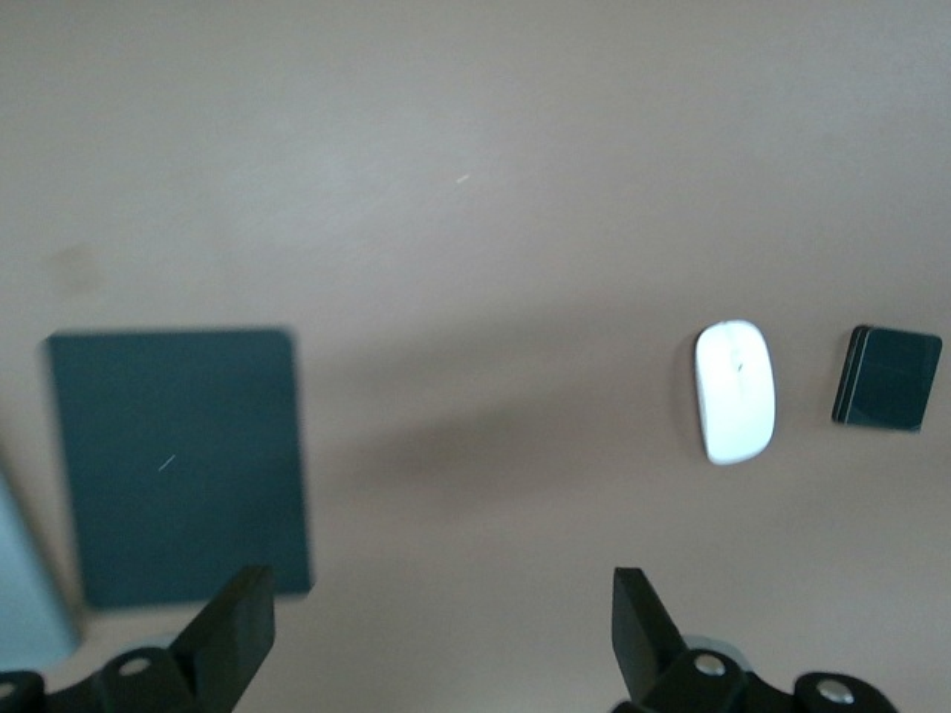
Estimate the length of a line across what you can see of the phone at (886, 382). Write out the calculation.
Real size ≈ 8.3 cm
Edges: (876, 427), (898, 330)
Apparent size = √((898 − 876)² + (427 − 330)²) = 99 px
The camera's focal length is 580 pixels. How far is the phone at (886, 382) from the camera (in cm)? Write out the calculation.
Depth = focal length × real size ÷ apparent size = 580 × 8.3 ÷ 99 = 48.6 cm
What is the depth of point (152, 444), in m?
0.40
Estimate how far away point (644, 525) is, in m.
0.47
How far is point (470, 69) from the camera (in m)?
0.39
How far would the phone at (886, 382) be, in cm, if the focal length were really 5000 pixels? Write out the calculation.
Depth = focal length × real size ÷ apparent size = 5000 × 8.3 ÷ 99 = 419.2 cm
